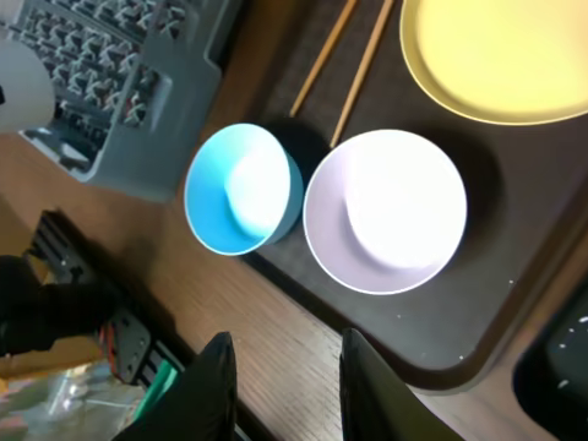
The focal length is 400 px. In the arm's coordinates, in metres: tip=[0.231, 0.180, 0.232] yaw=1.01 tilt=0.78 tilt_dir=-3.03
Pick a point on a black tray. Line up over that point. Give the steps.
Black tray: pixel (572, 360)
Where the gripper would land: (447, 307)
Gap right in the image ≈ 0.074 m
Gap up in the image ≈ -0.031 m
Image right, in the arm's axes = (cos(yaw), sin(yaw)) = (cos(1.01), sin(1.01)) = (0.532, 0.847)
Image up, in the arm's axes = (-sin(yaw), cos(yaw)) = (-0.847, 0.532)
Move = gap right × image right + gap up × image up = 0.074 × (0.532, 0.847) + (-0.031) × (-0.847, 0.532) = (0.066, 0.046) m
New position = tip + move = (0.231, 0.180) + (0.066, 0.046) = (0.297, 0.226) m
Length of the move = √(0.066² + 0.046²) = 0.080 m
Lined up already (within 0.02 m)? 0.080 ≥ 0.02, so no
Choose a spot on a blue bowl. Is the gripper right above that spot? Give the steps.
Blue bowl: pixel (243, 183)
Where the gripper would land: (447, 307)
Gap right in the image ≈ -0.189 m
Gap up in the image ≈ 0.117 m
Image right, in the arm's axes = (cos(yaw), sin(yaw)) = (cos(1.01), sin(1.01)) = (0.532, 0.847)
Image up, in the arm's axes = (-sin(yaw), cos(yaw)) = (-0.847, 0.532)
Move = gap right × image right + gap up × image up = -0.189 × (0.532, 0.847) + 0.117 × (-0.847, 0.532) = (-0.200, -0.098) m
New position = tip + move = (0.231, 0.180) + (-0.200, -0.098) = (0.031, 0.082) m
Length of the move = √((-0.200)² + (-0.098)²) = 0.223 m
Lined up (within 0.02 m)? 0.223 ≥ 0.02, so no
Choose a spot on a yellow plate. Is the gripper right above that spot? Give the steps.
Yellow plate: pixel (518, 61)
Where the gripper would land: (447, 307)
Gap right in the image ≈ 0.059 m
Gap up in the image ≈ 0.177 m
Image right, in the arm's axes = (cos(yaw), sin(yaw)) = (cos(1.01), sin(1.01)) = (0.532, 0.847)
Image up, in the arm's axes = (-sin(yaw), cos(yaw)) = (-0.847, 0.532)
Move = gap right × image right + gap up × image up = 0.059 × (0.532, 0.847) + 0.177 × (-0.847, 0.532) = (-0.119, 0.144) m
New position = tip + move = (0.231, 0.180) + (-0.119, 0.144) = (0.112, 0.324) m
Length of the move = √((-0.119)² + 0.144²) = 0.187 m
Lined up (within 0.02 m)? 0.187 ≥ 0.02, so no
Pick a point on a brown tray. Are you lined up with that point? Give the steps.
Brown tray: pixel (540, 170)
Where the gripper would land: (447, 307)
Gap right in the image ≈ 0.066 m
Gap up in the image ≈ 0.096 m
Image right, in the arm's axes = (cos(yaw), sin(yaw)) = (cos(1.01), sin(1.01)) = (0.532, 0.847)
Image up, in the arm's axes = (-sin(yaw), cos(yaw)) = (-0.847, 0.532)
Move = gap right × image right + gap up × image up = 0.066 × (0.532, 0.847) + 0.096 × (-0.847, 0.532) = (-0.046, 0.107) m
New position = tip + move = (0.231, 0.180) + (-0.046, 0.107) = (0.185, 0.287) m
Length of the move = √((-0.046)² + 0.107²) = 0.116 m
Lined up (within 0.02 m)? 0.116 ≥ 0.02, so no
